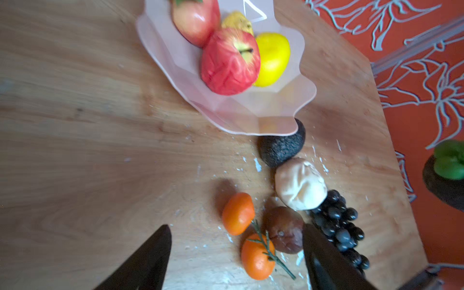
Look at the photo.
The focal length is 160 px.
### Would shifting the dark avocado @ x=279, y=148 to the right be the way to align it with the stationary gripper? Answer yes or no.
no

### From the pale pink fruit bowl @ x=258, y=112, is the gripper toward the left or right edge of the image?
left

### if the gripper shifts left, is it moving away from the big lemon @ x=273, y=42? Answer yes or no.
yes

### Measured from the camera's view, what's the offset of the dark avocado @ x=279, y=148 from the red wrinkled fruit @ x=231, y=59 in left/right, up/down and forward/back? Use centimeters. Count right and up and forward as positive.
(6.6, -9.6, 4.2)

